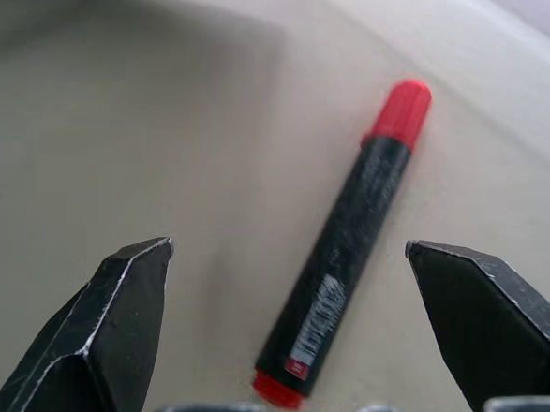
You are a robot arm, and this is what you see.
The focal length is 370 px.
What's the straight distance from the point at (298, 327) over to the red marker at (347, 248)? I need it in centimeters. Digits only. 3.2
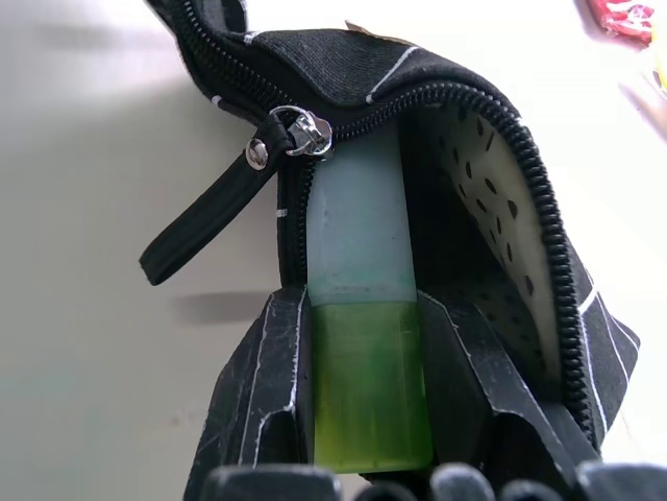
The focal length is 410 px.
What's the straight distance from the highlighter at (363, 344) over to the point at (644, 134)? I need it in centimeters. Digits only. 36.2
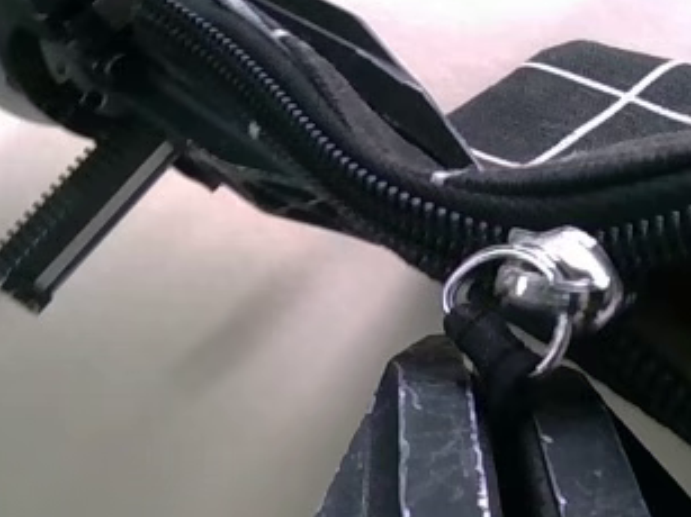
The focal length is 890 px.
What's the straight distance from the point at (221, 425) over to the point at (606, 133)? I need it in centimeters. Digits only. 9.7
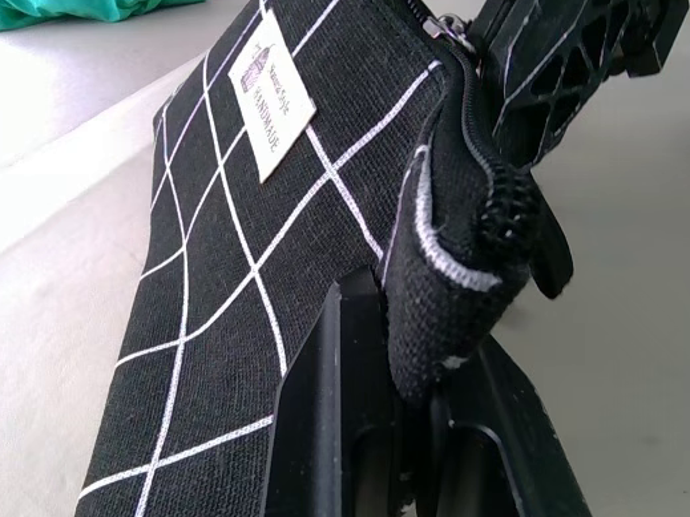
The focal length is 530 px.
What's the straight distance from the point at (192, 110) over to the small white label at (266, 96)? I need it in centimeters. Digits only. 5.8
